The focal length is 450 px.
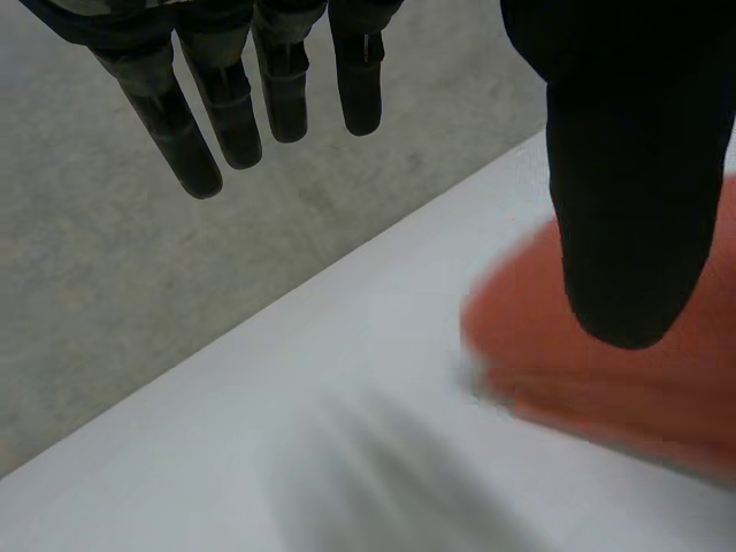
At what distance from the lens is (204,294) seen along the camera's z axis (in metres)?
0.632

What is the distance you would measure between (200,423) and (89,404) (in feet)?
0.851

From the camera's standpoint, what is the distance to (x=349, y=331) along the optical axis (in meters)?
0.457

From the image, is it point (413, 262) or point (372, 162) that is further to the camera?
point (372, 162)

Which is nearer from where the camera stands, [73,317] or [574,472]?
[574,472]

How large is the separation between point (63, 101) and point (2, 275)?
21.9cm

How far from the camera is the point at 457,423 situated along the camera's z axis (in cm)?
27.5

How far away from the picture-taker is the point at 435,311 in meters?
0.409

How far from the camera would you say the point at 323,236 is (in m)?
0.693

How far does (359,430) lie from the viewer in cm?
31.2

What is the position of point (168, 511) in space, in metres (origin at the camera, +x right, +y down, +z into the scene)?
(-0.151, 0.174, 0.336)

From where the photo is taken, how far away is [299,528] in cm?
25.9

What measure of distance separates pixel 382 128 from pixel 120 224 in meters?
0.401

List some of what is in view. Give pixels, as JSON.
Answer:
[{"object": "towel", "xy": [598, 390]}]

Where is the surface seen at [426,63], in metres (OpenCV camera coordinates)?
(0.091, -0.348, 0.722)

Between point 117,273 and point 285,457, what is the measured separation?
39.5 centimetres

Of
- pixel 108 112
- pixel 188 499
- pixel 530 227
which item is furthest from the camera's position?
pixel 108 112

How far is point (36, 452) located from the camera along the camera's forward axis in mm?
573
